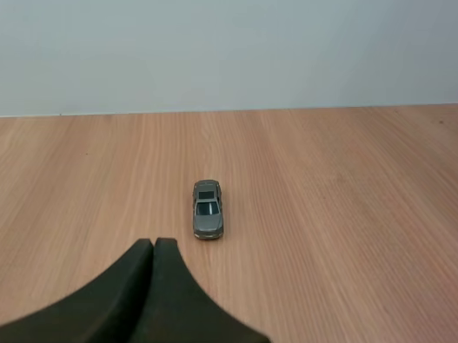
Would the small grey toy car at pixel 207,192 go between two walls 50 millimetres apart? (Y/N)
Y
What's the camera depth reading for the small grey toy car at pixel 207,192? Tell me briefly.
About 303 millimetres.
